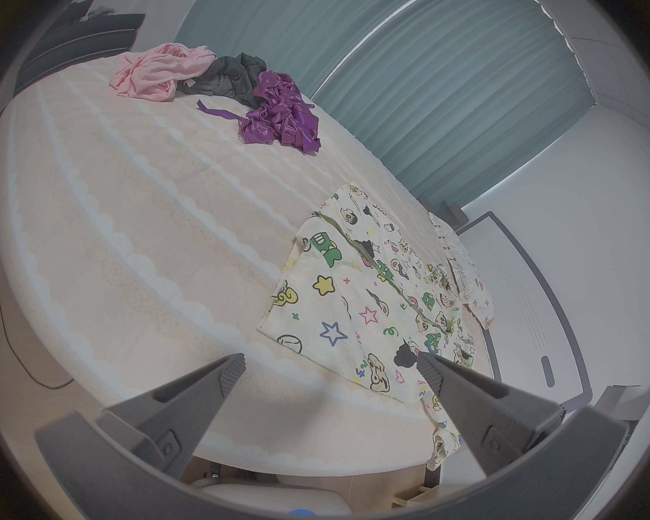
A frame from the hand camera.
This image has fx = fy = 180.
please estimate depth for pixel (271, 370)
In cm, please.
Estimated at 13.1 cm.

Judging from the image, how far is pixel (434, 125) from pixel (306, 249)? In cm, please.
Roughly 164.1 cm in a straight line.

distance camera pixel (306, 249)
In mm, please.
I'd estimate 194 mm.

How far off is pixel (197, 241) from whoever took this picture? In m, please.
It's 0.146 m away.

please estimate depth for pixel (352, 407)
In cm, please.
Its depth is about 15.2 cm.

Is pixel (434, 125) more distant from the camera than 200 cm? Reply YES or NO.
NO

